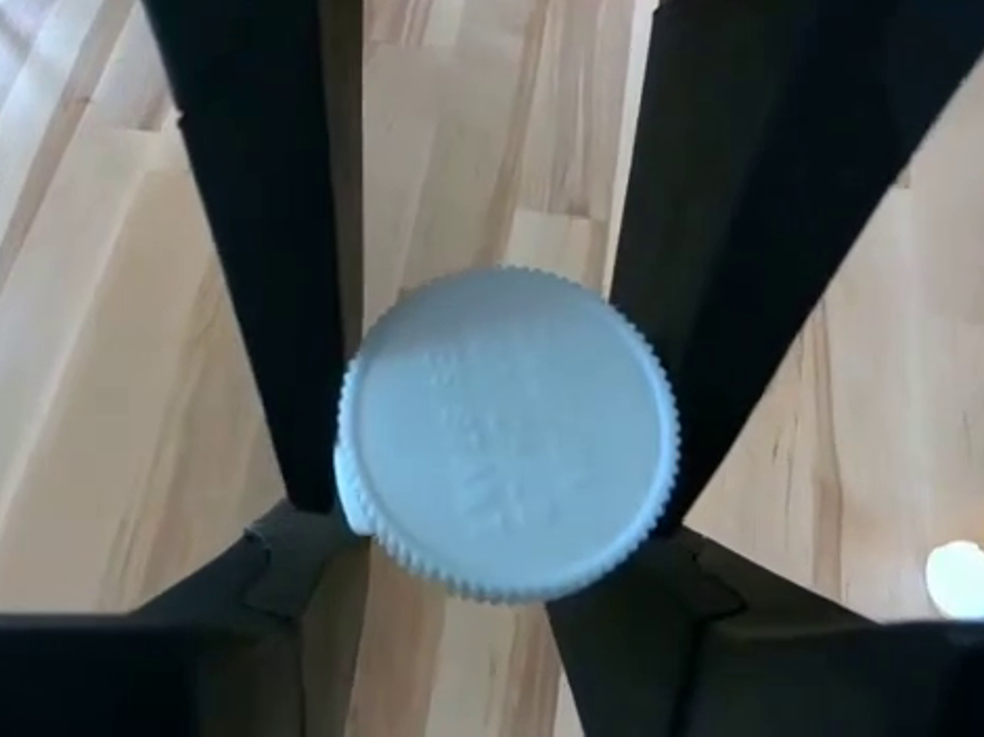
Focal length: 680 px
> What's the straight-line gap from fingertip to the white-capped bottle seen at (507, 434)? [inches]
2.0 inches
